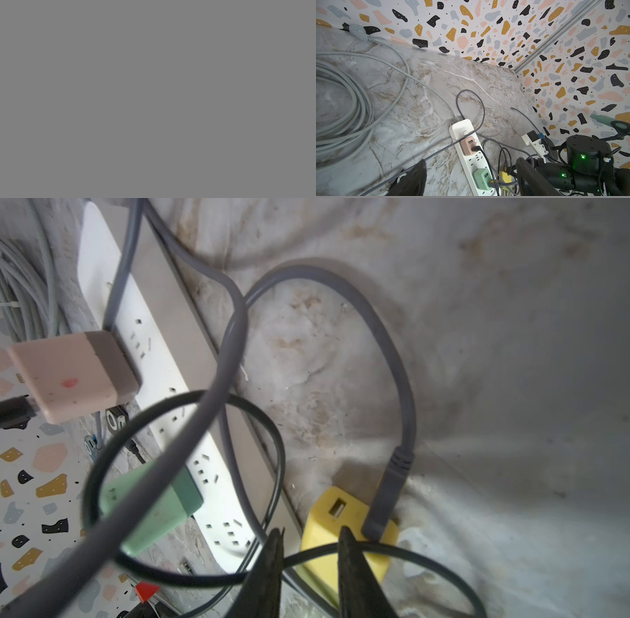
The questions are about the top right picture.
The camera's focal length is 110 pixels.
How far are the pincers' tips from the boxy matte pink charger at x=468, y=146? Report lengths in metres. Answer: 0.192 meters from the fingertips.
